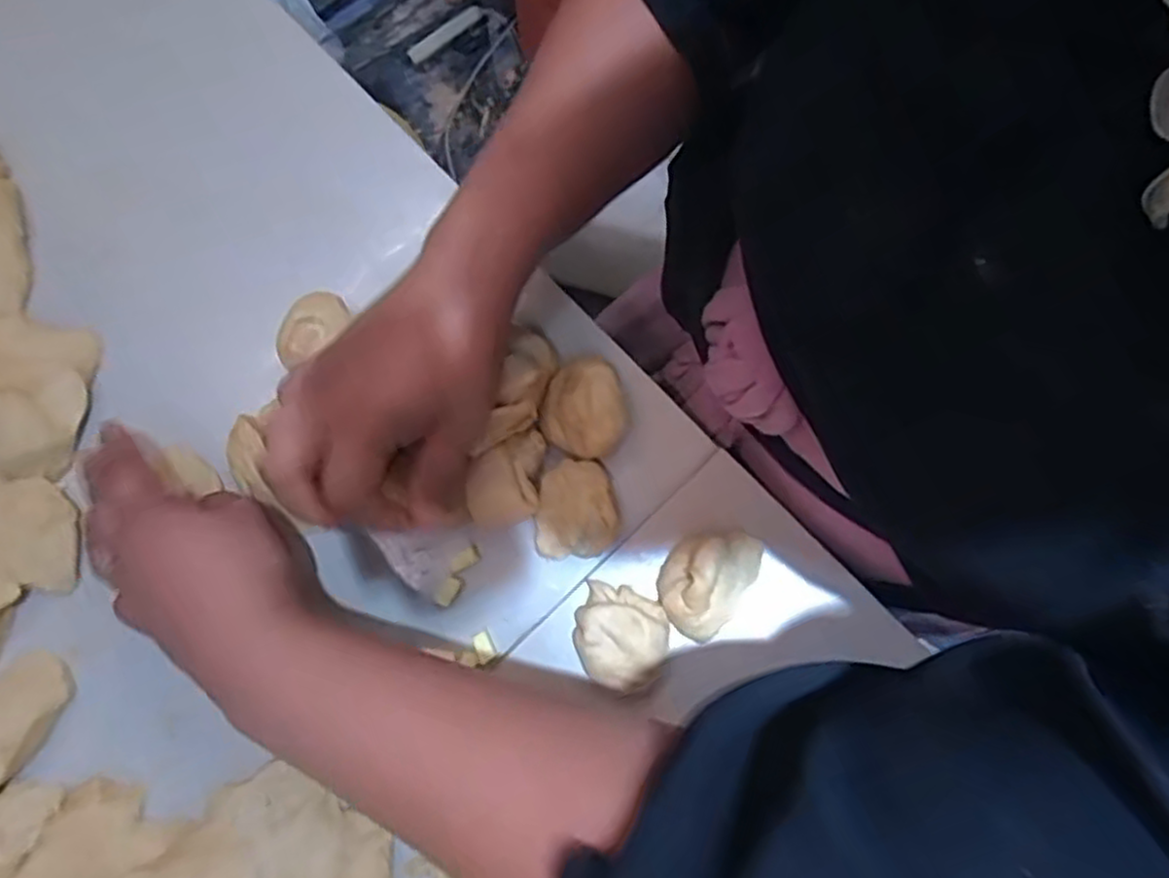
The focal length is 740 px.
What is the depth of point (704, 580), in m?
0.371
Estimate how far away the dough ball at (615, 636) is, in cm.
38.4
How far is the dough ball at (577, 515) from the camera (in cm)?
39.6
